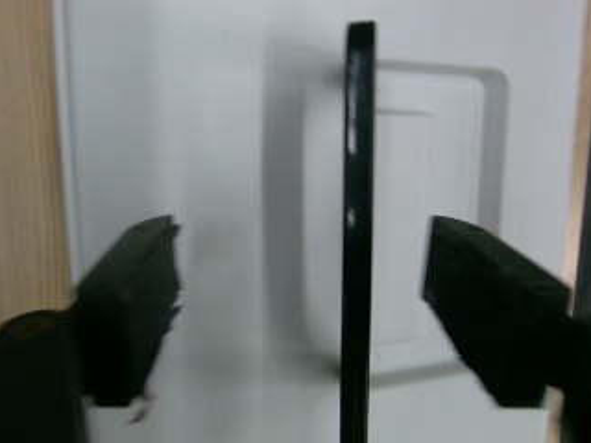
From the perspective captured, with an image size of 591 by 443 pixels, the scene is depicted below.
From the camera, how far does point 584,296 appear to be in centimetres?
121.0

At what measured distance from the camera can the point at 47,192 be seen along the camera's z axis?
229 millimetres

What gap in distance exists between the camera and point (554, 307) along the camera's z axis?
69 millimetres

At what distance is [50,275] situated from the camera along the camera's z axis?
0.771 ft

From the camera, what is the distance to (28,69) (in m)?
0.218

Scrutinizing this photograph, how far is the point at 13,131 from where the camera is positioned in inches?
8.64

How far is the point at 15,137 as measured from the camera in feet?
0.722

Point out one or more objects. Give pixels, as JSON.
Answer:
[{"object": "thin black handle", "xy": [357, 222]}]

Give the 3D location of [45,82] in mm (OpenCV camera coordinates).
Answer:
(-144, -81, 221)

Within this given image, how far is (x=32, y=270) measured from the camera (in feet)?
0.759

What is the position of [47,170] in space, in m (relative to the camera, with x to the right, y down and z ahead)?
(-0.147, -0.030, 0.227)
